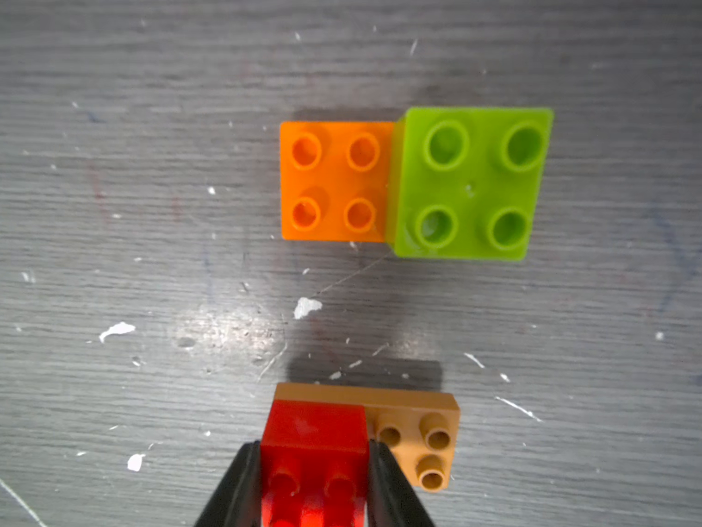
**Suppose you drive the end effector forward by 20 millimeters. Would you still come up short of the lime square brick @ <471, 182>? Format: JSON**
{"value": false}

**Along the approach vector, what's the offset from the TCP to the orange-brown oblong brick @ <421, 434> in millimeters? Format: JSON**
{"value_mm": 8}

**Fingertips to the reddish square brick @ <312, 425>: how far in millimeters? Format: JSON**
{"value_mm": 10}

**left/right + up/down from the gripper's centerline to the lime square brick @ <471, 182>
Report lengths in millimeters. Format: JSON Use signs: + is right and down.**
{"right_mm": 32, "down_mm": -75}

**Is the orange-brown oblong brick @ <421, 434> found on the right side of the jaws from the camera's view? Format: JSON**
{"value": true}

